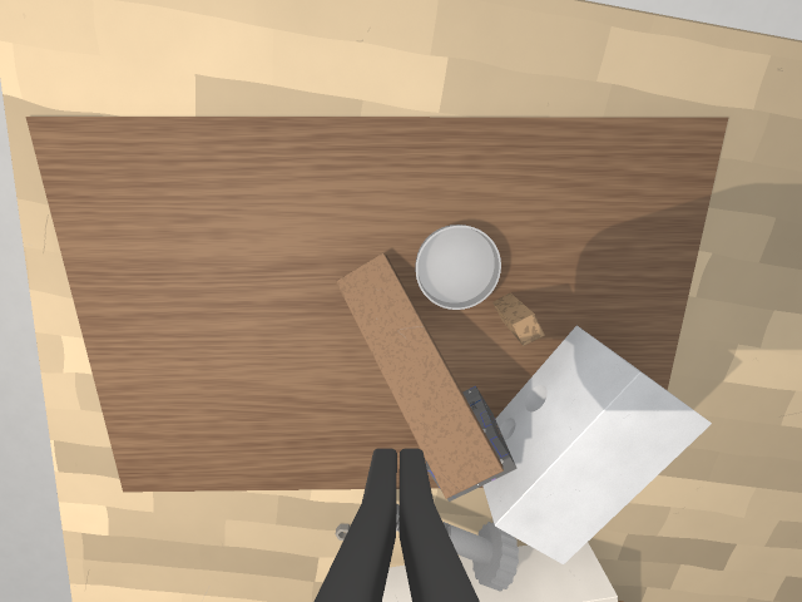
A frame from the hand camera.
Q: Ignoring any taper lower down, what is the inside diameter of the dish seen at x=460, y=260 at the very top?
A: Around 5.8 cm
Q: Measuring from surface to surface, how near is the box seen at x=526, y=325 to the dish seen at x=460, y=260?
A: Around 1.1 cm
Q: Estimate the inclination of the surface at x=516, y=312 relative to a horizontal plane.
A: Around 90°
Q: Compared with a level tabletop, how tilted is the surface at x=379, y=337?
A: Around 27°
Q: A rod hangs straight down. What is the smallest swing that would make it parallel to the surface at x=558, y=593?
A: Around 0°
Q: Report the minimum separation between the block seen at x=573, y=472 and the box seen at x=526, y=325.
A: Around 4.5 cm
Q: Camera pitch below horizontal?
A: Around 74°
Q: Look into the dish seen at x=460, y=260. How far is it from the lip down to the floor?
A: Around 1.1 cm
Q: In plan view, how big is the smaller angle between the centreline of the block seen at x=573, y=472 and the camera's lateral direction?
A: Around 55°
